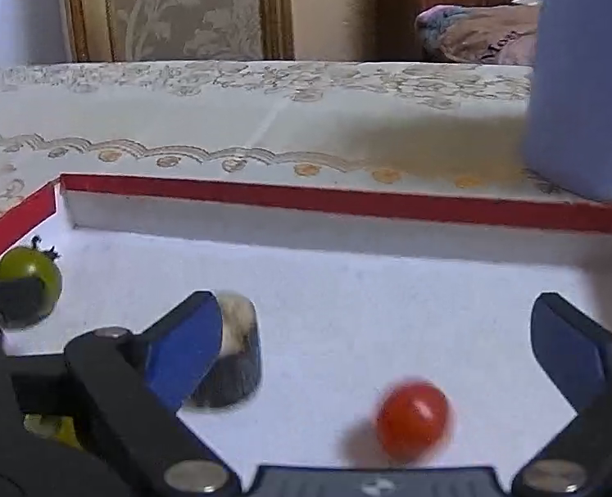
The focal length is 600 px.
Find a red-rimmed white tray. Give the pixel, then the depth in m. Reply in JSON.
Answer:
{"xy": [345, 199], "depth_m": 0.302}

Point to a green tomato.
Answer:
[24,267]

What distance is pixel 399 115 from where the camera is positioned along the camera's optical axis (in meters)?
0.48

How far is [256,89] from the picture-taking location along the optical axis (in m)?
0.56

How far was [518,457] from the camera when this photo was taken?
0.20 metres

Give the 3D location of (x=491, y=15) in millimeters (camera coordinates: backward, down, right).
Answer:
(-1067, -441, 353)

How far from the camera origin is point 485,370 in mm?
236

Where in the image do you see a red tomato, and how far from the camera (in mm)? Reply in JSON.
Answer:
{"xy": [412, 418], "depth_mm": 195}

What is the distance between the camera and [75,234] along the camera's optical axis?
13.58 inches

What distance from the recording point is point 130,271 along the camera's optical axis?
312mm

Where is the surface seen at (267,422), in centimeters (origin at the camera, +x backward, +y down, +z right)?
(-22.4, 6.6, -1.5)

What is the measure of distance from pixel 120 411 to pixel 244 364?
0.495ft

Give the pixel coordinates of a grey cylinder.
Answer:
[234, 359]

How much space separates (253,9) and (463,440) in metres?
1.00

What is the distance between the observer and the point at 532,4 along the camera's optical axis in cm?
116.8

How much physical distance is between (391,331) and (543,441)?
3.32 inches

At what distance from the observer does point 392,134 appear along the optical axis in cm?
44.9

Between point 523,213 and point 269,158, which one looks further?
point 269,158

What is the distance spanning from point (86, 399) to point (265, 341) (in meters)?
0.18

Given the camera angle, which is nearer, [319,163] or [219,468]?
[219,468]

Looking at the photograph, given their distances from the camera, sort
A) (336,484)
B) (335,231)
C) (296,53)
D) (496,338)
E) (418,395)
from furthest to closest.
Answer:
1. (296,53)
2. (335,231)
3. (496,338)
4. (418,395)
5. (336,484)
